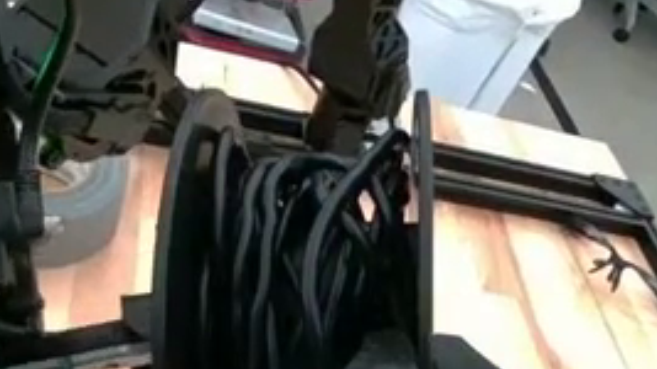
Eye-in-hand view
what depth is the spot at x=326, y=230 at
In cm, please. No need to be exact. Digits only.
12

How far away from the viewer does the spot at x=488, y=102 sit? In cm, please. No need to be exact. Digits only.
215

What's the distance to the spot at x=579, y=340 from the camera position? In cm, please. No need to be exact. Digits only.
71

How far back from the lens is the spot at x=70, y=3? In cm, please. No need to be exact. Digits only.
31

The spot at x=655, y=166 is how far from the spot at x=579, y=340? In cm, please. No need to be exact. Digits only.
232

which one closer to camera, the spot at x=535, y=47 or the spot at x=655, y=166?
spot at x=535, y=47

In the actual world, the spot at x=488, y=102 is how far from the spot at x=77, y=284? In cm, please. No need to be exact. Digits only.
171

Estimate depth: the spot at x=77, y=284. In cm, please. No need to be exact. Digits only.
58

